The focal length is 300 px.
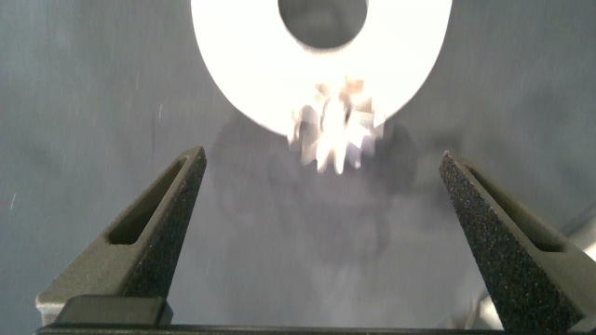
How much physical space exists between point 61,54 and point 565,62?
0.985ft

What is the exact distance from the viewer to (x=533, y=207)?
0.727 feet

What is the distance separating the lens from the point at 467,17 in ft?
0.573

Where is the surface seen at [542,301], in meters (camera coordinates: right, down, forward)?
(0.058, 0.032, 0.071)

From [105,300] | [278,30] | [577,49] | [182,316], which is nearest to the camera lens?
[105,300]

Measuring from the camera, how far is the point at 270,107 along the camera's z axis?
0.176 meters

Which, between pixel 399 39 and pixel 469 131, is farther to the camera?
pixel 469 131

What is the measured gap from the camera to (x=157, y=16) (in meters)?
0.164

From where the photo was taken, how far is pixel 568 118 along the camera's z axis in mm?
200

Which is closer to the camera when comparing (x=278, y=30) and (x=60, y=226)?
(x=278, y=30)

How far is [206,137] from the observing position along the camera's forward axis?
18.9 cm

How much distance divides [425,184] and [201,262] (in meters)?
0.170

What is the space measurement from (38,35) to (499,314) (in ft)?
0.798

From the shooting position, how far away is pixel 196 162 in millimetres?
112

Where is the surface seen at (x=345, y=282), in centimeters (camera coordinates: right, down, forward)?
(3.7, 8.9, 23.4)

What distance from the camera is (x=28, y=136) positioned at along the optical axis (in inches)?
7.15

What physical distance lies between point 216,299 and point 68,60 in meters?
0.186

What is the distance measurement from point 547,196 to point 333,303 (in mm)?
178

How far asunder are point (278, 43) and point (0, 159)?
186mm

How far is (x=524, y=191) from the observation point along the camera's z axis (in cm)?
21.6

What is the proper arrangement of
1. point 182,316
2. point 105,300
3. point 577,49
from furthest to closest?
point 182,316, point 577,49, point 105,300

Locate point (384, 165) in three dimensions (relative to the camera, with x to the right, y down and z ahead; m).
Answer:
(0.058, -0.001, 0.203)
